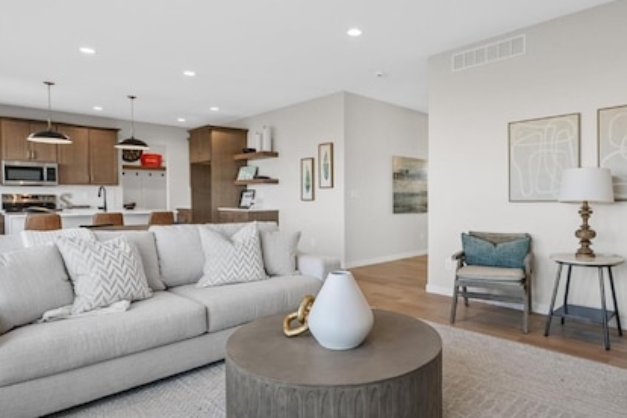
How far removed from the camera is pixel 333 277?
1921mm

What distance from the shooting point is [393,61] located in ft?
15.7

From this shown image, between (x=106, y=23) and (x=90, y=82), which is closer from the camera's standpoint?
(x=106, y=23)

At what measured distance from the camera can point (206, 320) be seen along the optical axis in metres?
2.75

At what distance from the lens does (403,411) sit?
5.47ft

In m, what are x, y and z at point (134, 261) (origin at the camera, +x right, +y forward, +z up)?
(-1.13, 2.85, -0.33)

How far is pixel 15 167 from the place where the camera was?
290 inches

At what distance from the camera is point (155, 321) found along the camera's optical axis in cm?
253

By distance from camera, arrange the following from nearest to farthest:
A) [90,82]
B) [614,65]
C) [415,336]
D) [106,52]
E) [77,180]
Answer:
[415,336]
[614,65]
[106,52]
[90,82]
[77,180]

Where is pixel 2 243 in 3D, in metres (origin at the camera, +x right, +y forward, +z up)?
(-1.91, 2.83, -0.20)

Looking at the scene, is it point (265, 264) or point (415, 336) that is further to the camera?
point (265, 264)

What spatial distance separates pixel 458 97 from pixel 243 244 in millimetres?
2736

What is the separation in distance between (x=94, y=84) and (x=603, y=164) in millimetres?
6235

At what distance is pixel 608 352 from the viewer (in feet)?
9.26

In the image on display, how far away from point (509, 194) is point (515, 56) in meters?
1.34

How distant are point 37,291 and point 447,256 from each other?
3.63 metres

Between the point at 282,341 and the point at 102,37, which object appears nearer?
the point at 282,341

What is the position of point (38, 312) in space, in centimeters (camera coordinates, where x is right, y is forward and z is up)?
(-147, 247, -56)

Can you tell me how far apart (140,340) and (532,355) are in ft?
8.29

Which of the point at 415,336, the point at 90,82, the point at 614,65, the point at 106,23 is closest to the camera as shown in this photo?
the point at 415,336

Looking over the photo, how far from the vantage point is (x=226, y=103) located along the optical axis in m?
7.16

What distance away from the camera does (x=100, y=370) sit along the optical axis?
2.37 metres

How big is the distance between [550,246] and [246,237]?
2.71 m
